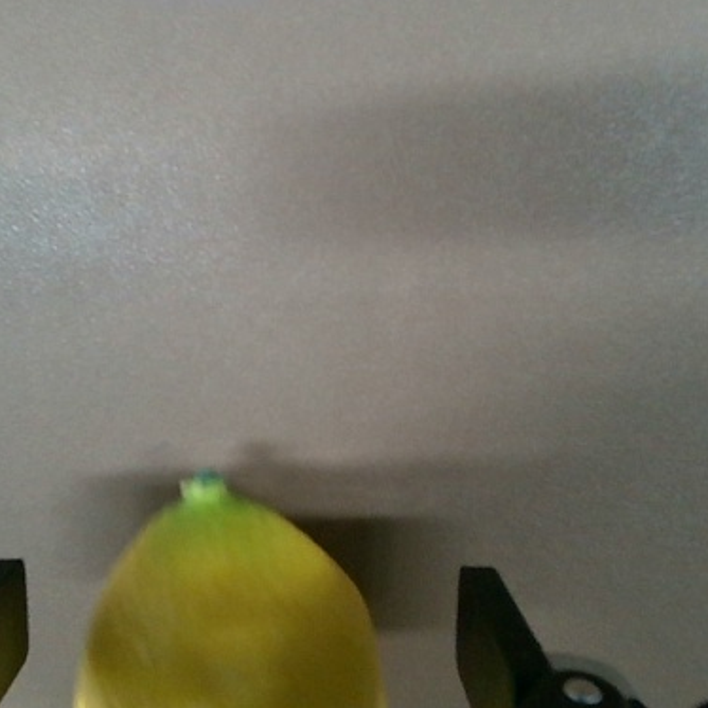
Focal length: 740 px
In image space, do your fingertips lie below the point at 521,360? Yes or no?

yes

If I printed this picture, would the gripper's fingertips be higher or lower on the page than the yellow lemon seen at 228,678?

higher

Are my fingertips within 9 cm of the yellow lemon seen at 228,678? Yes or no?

yes

